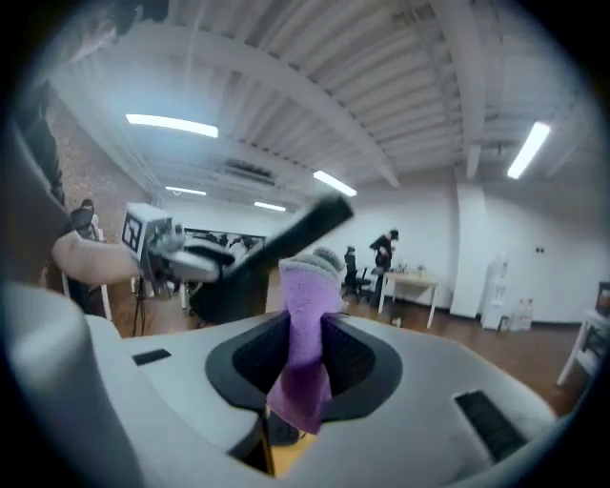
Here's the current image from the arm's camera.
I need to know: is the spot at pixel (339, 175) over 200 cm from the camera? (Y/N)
Y
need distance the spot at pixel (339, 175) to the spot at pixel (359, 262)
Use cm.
approx. 234.1 cm
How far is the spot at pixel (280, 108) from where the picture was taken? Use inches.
approx. 62.4 in
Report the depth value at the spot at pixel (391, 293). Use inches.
approx. 116.1 in
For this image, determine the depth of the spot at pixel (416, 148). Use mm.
approx. 1914 mm
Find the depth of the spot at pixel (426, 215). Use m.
approx. 2.458 m
